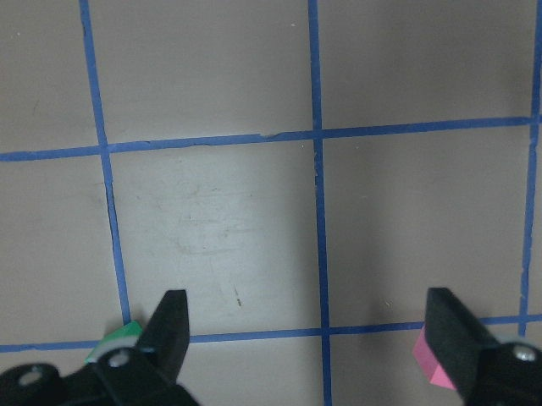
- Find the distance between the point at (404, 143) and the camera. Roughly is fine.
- 44 centimeters.
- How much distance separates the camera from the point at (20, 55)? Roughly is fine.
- 42 centimeters.
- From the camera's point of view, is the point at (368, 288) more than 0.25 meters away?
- Yes.
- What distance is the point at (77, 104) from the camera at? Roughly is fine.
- 43 centimeters.
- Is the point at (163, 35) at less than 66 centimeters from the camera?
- Yes.
